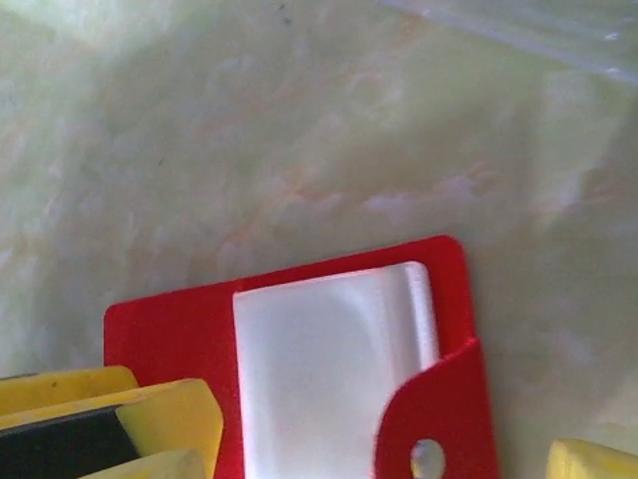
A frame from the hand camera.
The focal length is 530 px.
Operator: Tell me the distance from the viewpoint to pixel x=346, y=298. (Unit: cm)
Robot: about 16.5 cm
Operator: How far is pixel x=179, y=428 from me, looking through this camera? (Unit: cm)
Robot: about 12.6 cm
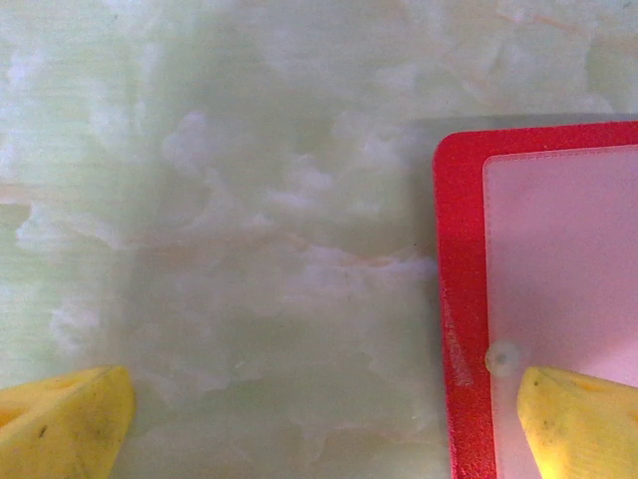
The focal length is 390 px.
Operator: Tell me the distance from the viewpoint to pixel x=505, y=346. (Unit: cm)
Robot: about 9.9 cm
Operator: How far is pixel x=291, y=458 from me, looking through this camera? (Unit: cm)
Robot: about 9.6 cm
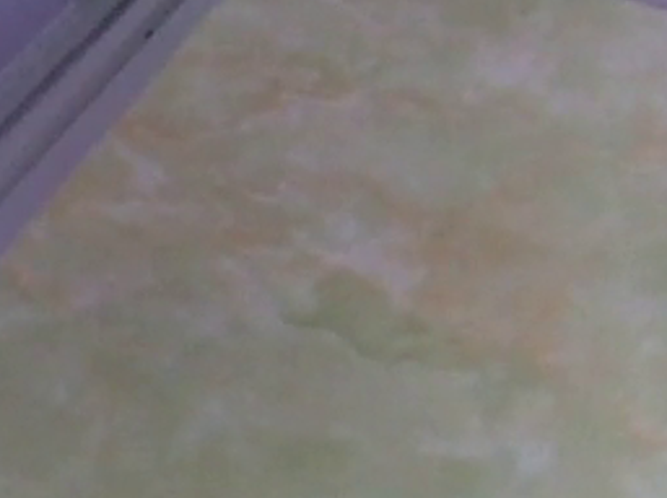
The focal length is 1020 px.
Operator: Tell me the distance from the viewpoint to pixel x=603, y=359. (Unit: cm)
Robot: about 33.1 cm
Operator: How far is pixel x=377, y=105 from me, looking through this camera? (Unit: cm)
Robot: about 39.9 cm
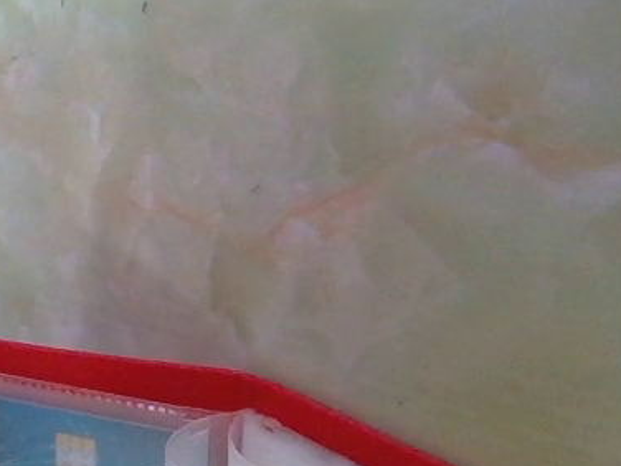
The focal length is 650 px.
Operator: Tell me the distance from the viewpoint to pixel x=349, y=413. (Unit: cm)
Robot: about 10.8 cm
Operator: How far is pixel x=341, y=410 from me, looking through this camera? (Unit: cm)
Robot: about 10.9 cm
